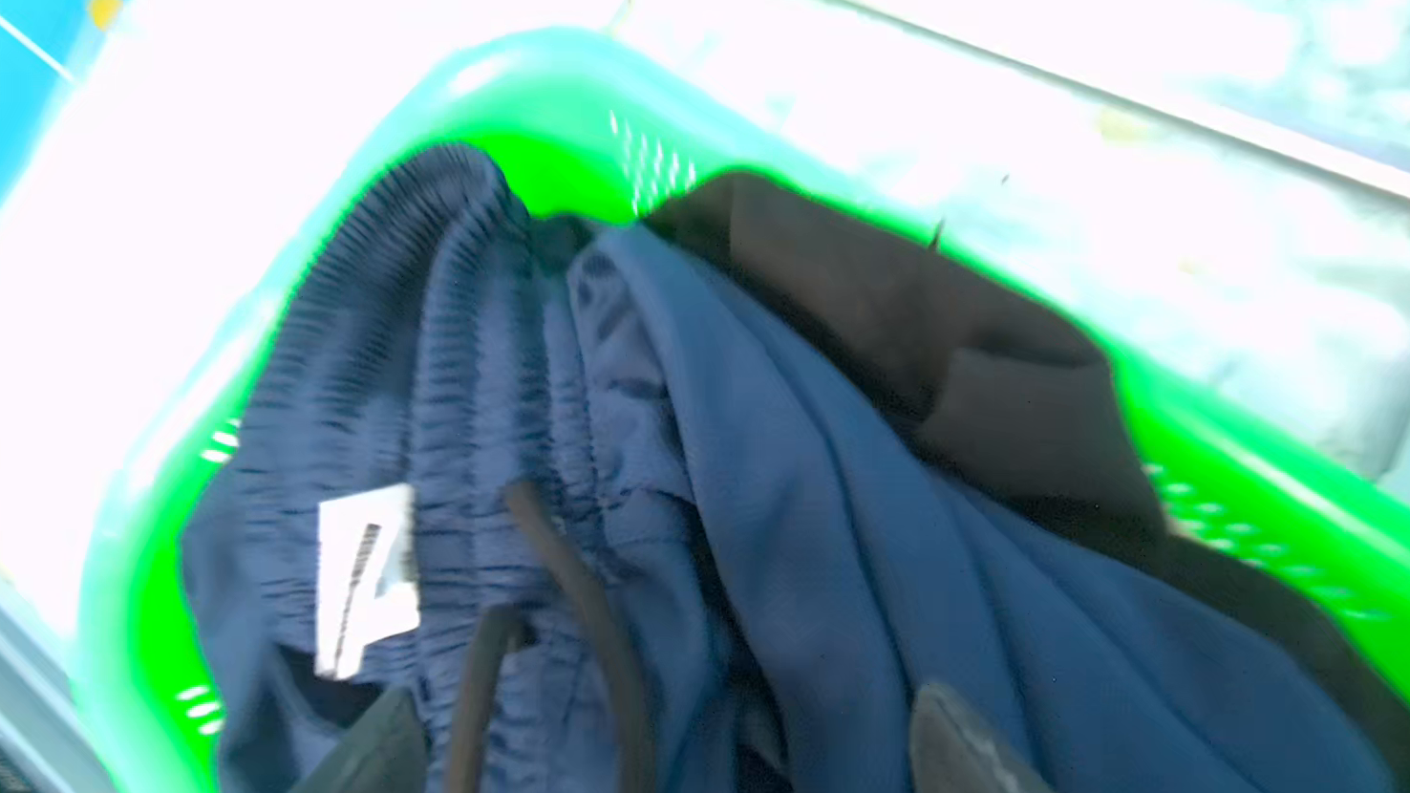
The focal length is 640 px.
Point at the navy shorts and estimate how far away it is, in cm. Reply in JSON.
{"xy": [935, 542], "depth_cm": 12.4}
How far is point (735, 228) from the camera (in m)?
0.178
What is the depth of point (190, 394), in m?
0.222
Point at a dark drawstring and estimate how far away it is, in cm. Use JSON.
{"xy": [618, 689], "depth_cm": 11.7}
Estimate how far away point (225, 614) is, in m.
0.171
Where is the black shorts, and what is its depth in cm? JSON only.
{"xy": [935, 332], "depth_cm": 15.6}
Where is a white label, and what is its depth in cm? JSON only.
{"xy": [370, 580], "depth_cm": 14.1}
